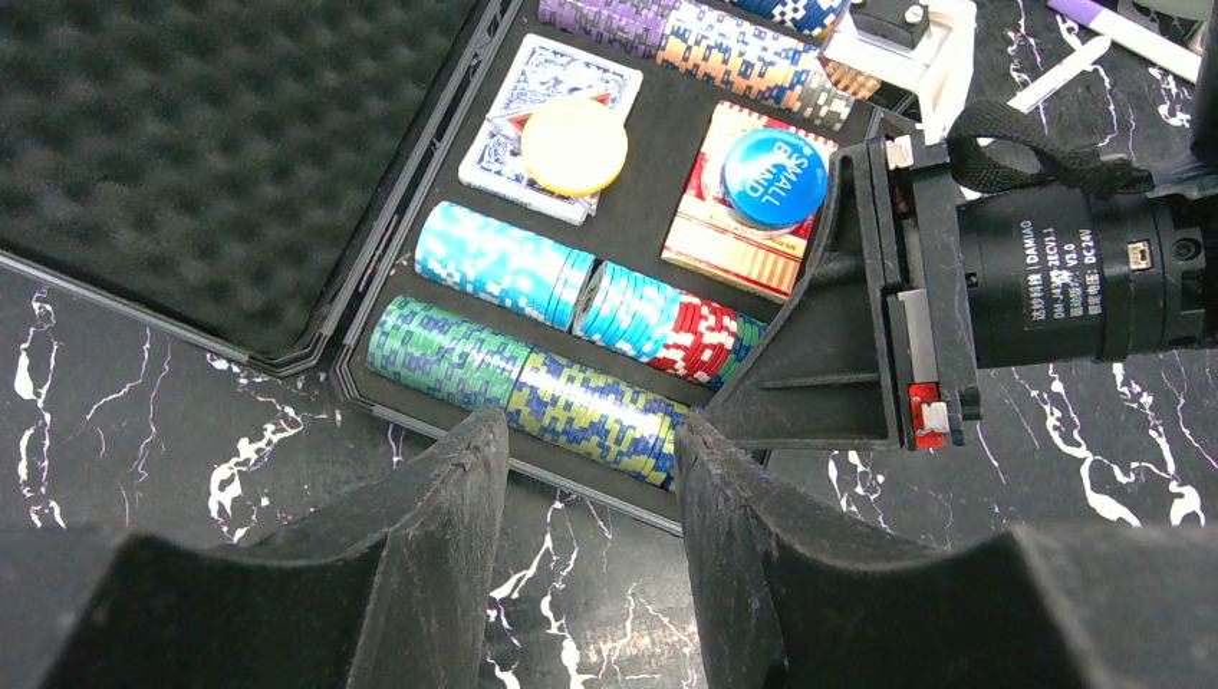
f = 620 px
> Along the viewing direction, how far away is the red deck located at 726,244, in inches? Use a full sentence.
In this image, the depth of the red deck located at 726,244 is roughly 11.8 inches.
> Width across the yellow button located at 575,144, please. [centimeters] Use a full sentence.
The yellow button located at 575,144 is approximately 5.0 centimeters in width.
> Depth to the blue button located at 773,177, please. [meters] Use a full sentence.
The camera is separated from the blue button located at 773,177 by 0.292 meters.
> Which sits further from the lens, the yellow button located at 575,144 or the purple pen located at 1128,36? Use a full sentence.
Comparing how far the purple pen located at 1128,36 and the yellow button located at 575,144 are from the camera, the farther is the purple pen.
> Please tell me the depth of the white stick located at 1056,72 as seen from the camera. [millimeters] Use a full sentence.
The depth of the white stick located at 1056,72 is 400 millimeters.
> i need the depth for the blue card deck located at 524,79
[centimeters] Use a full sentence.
In this image, the depth of the blue card deck located at 524,79 is roughly 31.5 centimeters.
